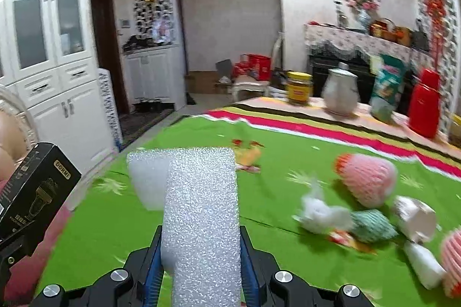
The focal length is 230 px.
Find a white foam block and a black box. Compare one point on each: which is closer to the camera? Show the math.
White foam block: pixel (201, 225), depth ≈ 9.2 cm
Black box: pixel (32, 192), depth ≈ 13.0 cm
Compare the depths: 9.2 < 13.0
Closer: white foam block
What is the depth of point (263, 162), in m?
0.404
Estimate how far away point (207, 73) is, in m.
3.810
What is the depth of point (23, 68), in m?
1.021
